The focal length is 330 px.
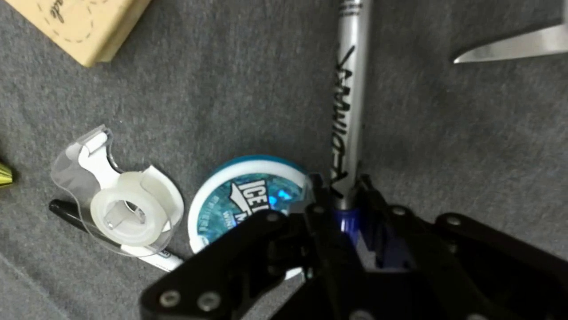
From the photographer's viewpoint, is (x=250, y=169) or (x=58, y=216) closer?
(x=250, y=169)

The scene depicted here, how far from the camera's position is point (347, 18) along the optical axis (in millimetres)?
137

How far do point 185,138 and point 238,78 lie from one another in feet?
0.163

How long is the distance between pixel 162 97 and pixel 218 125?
34 millimetres

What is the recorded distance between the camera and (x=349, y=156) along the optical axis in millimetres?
147

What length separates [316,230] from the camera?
0.109 metres

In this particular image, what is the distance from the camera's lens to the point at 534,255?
10.2 centimetres

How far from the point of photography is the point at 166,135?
19.3 cm

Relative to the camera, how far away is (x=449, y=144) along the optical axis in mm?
173

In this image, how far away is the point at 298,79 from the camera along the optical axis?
168 millimetres

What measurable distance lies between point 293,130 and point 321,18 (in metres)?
0.059

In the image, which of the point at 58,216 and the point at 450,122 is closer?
the point at 450,122

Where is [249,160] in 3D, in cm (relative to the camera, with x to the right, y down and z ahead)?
(-1.9, -0.1, 17.8)

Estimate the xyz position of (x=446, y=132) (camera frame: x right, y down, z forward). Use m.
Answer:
(0.085, -0.016, 0.170)

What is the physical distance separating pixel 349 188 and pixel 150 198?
115mm

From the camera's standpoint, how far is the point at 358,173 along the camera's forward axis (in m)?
0.153
